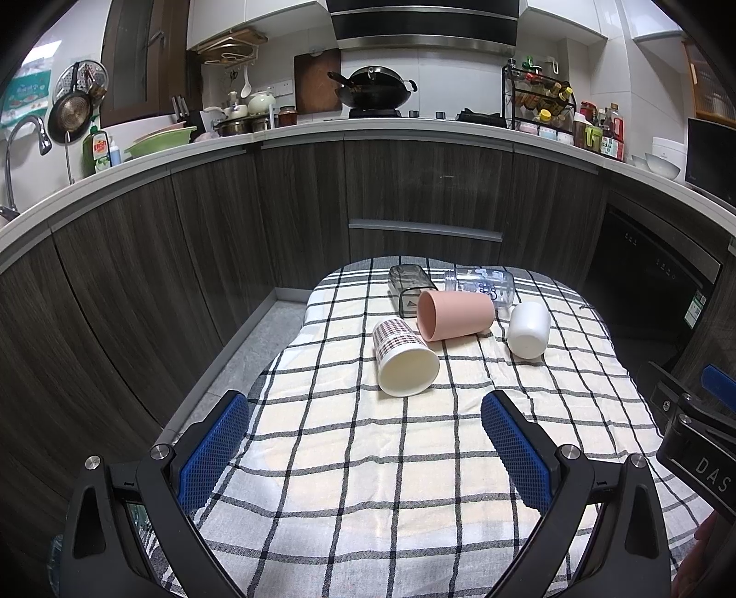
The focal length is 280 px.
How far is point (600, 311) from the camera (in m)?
0.762
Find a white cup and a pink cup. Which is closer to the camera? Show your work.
White cup: at (407, 364), depth ≈ 30.7 cm
Pink cup: at (445, 314), depth ≈ 37.1 cm
Compare the depths: 30.7 < 37.1
Closer to the camera: white cup
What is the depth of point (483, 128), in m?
0.701
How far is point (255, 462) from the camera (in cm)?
25.5
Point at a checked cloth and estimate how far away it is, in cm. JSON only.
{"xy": [348, 489], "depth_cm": 23.5}
